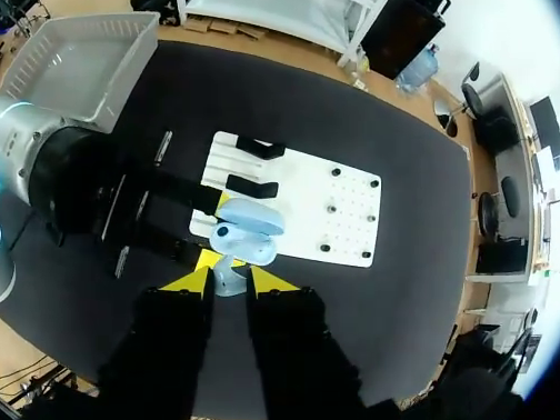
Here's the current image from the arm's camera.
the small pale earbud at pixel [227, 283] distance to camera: 10.5 centimetres.
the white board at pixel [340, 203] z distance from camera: 37.0 centimetres.
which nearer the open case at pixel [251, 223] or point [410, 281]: The open case at pixel [251, 223].
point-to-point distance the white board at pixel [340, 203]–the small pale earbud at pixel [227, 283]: 29.5 centimetres.
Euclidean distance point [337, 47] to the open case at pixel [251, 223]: 153.1 centimetres.
